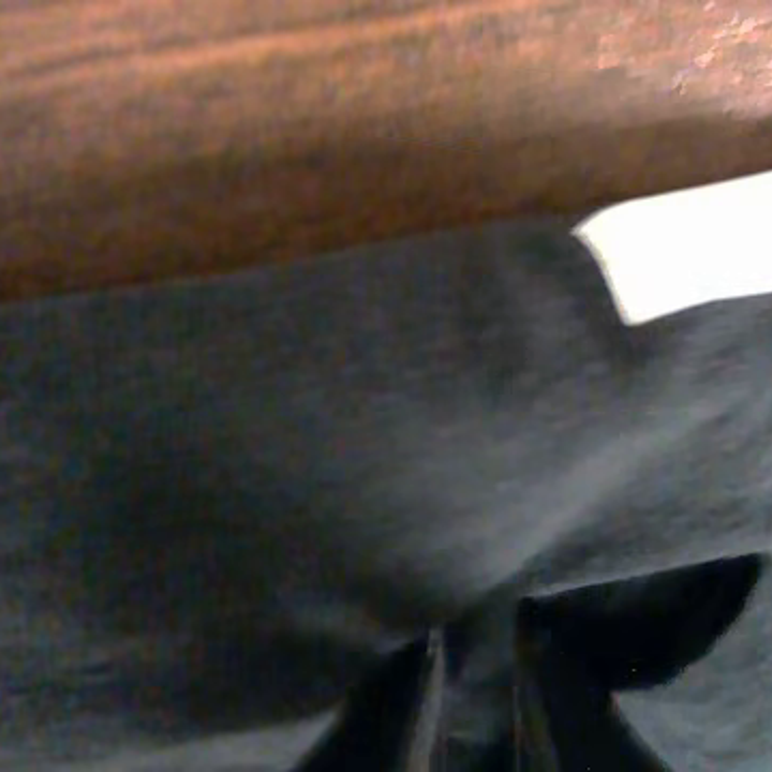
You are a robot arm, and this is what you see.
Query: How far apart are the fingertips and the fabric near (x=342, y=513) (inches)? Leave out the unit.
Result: 1.0
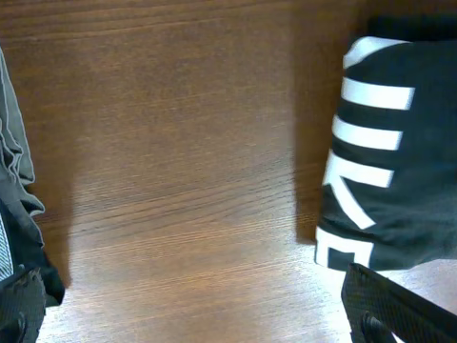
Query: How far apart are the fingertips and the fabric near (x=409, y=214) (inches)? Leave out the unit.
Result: 9.0
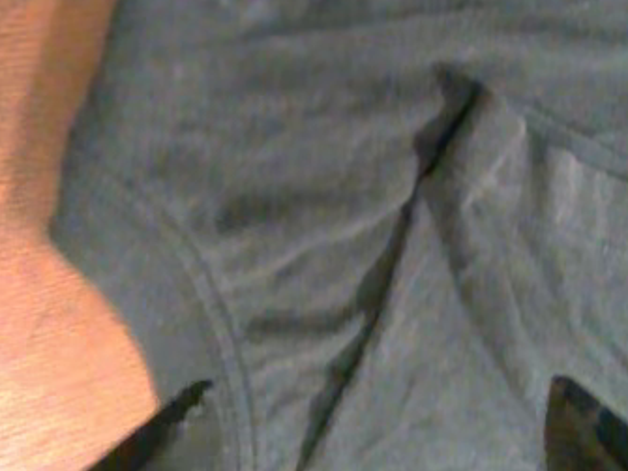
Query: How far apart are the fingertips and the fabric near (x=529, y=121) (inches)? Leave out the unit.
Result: 4.9
